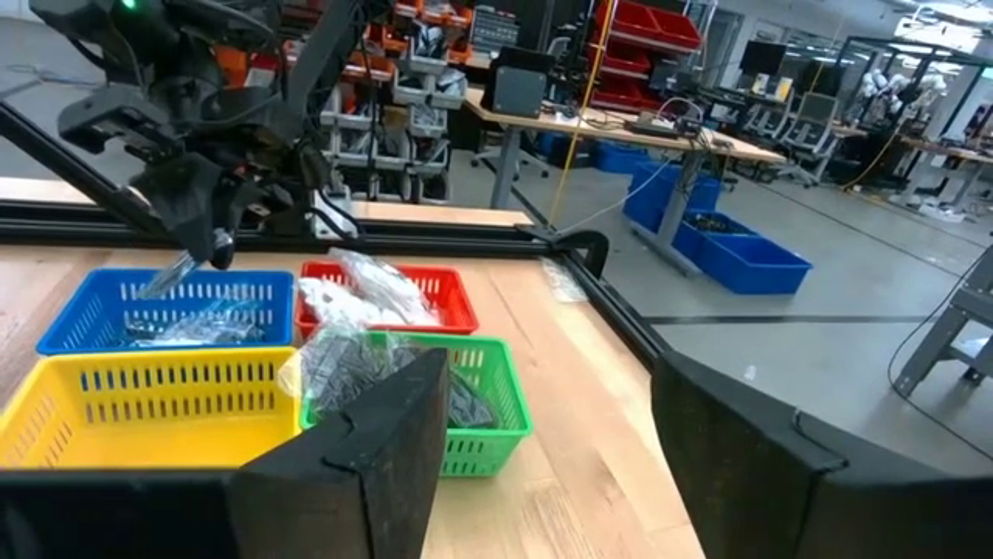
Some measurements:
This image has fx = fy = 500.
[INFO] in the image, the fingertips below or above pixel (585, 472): above
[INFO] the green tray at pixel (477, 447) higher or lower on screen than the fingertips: lower
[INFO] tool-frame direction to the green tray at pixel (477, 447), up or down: down
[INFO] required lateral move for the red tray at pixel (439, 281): left
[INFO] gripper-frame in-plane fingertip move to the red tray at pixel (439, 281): left by 7.3 cm / down by 12.6 cm
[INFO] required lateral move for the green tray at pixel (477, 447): left
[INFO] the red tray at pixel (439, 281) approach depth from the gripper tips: 39.2 cm
